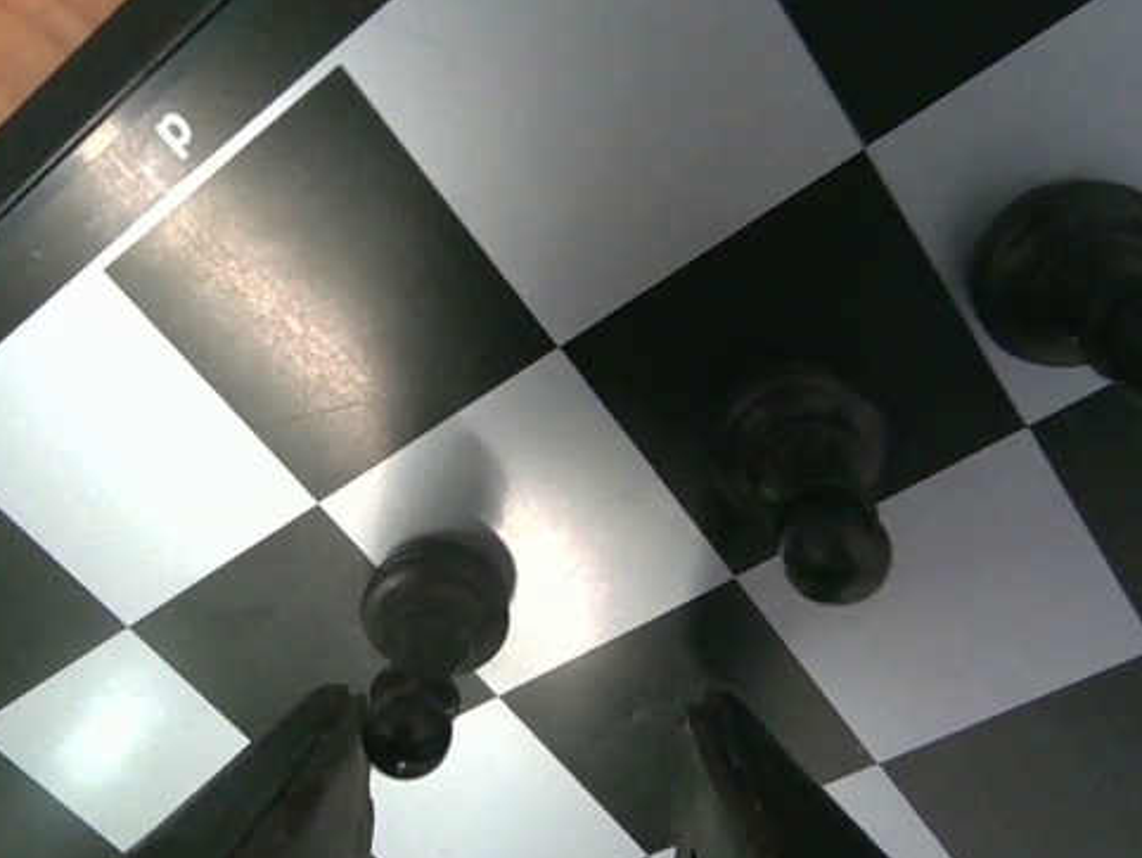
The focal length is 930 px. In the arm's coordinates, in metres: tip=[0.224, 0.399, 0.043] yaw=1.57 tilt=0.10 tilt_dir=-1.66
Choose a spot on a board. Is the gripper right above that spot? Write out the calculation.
Board: at (411, 221)
Spot straight below the gripper: (540, 670)
Offset right in the picture ≈ -0.011 m
Offset up in the picture ≈ 0.051 m
Picture right, in the arm's axes = (cos(yaw), sin(yaw)) = (cos(1.57), sin(1.57)) = (0.001, 1.000)
Picture up, in the arm's axes = (-sin(yaw), cos(yaw)) = (-1.000, 0.001)
Move = offset right × picture right + offset up × picture up = -0.011 × (0.001, 1.000) + 0.051 × (-1.000, 0.001) = (-0.051, -0.011) m
New position = tip + move = (0.224, 0.399) + (-0.051, -0.011) = (0.173, 0.388) m
Distance to move = √((-0.051)² + (-0.011)²) = 0.052 m
Lined up (within 0.02 m)? 0.052 ≥ 0.02, so no
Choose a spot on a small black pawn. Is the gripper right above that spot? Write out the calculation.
Small black pawn: at (799, 449)
Spot straight below the gripper: (540, 670)
Offset right in the picture ≈ 0.023 m
Offset up in the picture ≈ 0.035 m
Picture right, in the arm's axes = (cos(yaw), sin(yaw)) = (cos(1.57), sin(1.57)) = (0.001, 1.000)
Picture up, in the arm's axes = (-sin(yaw), cos(yaw)) = (-1.000, 0.001)
Move = offset right × picture right + offset up × picture up = 0.023 × (0.001, 1.000) + 0.035 × (-1.000, 0.001) = (-0.035, 0.023) m
New position = tip + move = (0.224, 0.399) + (-0.035, 0.023) = (0.189, 0.422) m
Distance to move = √((-0.035)² + 0.023²) = 0.042 m
Lined up (within 0.02 m)? 0.042 ≥ 0.02, so no
